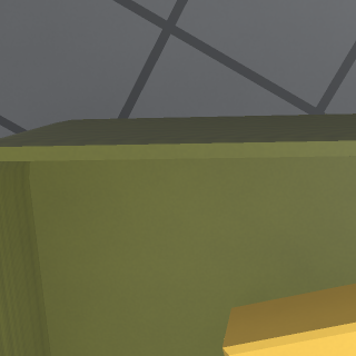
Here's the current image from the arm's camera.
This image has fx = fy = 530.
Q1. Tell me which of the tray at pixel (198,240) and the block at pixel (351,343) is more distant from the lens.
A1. The tray

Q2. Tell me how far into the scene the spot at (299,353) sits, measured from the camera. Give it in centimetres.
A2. 12 centimetres

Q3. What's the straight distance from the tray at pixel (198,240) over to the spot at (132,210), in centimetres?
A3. 2 centimetres

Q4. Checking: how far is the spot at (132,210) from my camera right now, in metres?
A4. 0.14 metres

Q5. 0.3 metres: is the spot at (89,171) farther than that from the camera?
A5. No

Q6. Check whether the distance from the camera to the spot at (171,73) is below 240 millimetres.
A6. Yes

